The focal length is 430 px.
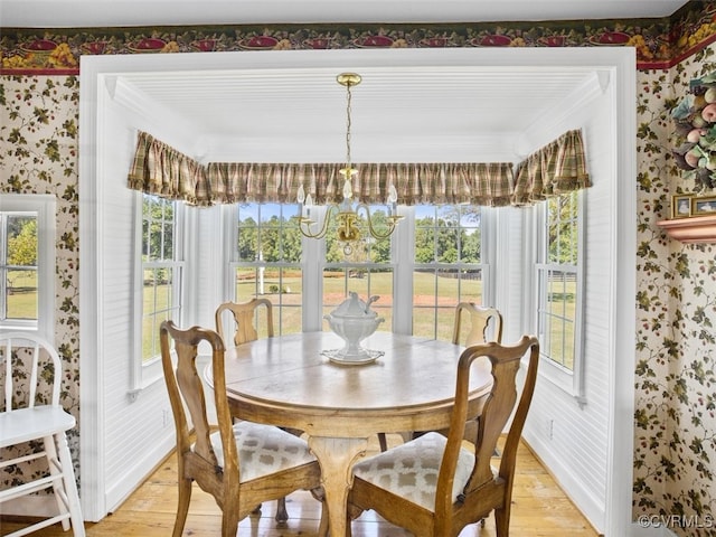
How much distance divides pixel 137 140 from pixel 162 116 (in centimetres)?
37

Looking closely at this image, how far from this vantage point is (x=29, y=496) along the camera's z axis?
2.31 metres

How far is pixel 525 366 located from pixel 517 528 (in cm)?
137

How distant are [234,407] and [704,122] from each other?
2205mm

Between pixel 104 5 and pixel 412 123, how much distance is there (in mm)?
1978

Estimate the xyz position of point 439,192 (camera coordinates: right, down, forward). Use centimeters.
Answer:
(65, -61, 349)

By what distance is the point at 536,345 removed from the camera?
5.38 feet

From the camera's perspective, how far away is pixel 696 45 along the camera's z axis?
6.41 ft

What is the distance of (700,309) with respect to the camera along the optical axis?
194cm

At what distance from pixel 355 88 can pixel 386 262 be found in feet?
5.20

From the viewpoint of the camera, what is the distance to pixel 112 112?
2.39 m

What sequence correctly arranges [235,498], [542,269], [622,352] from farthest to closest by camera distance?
[542,269], [622,352], [235,498]

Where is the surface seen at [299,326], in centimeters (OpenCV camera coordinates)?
(-51, 50, 375)

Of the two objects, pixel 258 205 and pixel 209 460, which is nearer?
pixel 209 460

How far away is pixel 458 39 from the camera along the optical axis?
2.14 meters

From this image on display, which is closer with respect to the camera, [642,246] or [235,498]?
[235,498]

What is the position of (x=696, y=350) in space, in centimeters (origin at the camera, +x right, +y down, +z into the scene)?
(153, 37, 197)

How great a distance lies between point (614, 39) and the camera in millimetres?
2115

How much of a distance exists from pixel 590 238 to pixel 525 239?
39.8 inches

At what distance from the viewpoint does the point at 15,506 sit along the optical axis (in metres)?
2.30

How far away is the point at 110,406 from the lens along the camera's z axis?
239 centimetres

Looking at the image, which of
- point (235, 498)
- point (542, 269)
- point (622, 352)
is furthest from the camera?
point (542, 269)
